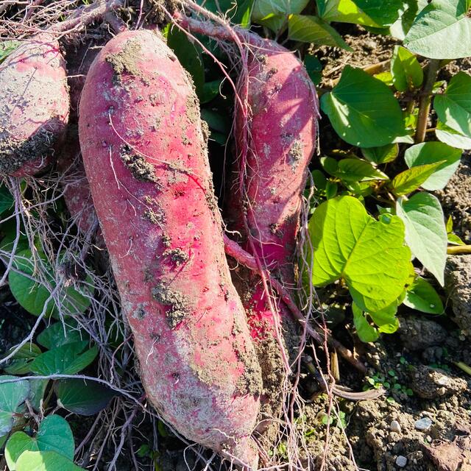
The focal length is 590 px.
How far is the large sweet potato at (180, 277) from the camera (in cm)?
29.9
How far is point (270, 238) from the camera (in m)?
0.343
